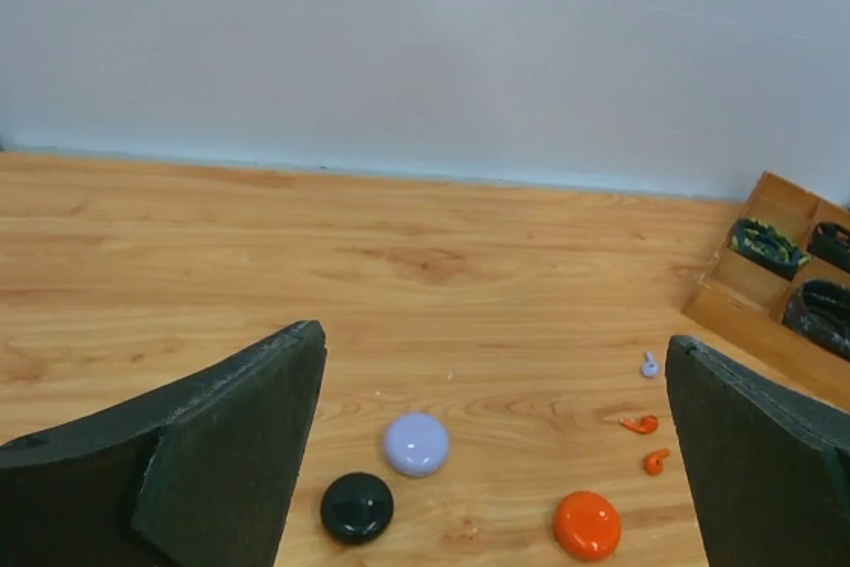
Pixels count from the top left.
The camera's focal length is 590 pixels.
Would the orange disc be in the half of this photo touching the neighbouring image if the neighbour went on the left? no
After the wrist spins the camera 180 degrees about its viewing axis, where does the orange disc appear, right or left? left
